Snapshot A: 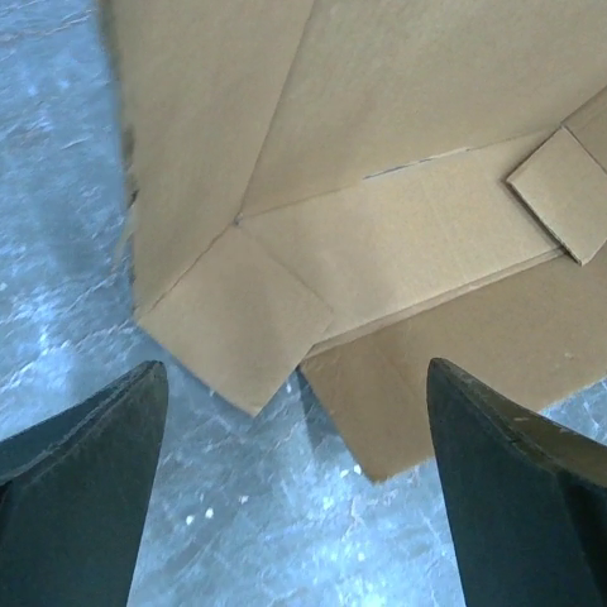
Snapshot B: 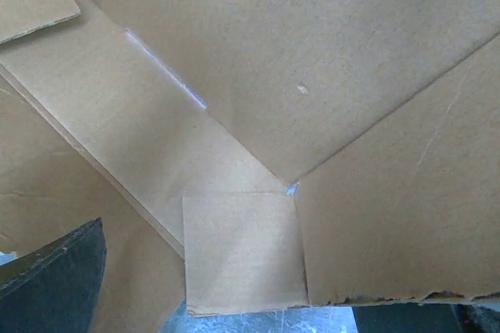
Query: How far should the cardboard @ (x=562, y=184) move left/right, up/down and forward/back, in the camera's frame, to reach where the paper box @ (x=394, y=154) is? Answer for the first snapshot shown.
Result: 88 mm to the left, 4 mm up, 37 mm back
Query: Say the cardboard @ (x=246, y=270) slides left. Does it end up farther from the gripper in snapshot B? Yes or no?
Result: No
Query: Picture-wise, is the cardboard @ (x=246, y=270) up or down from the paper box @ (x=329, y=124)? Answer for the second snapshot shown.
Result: Down
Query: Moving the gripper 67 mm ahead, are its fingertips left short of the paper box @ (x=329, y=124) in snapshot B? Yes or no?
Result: No
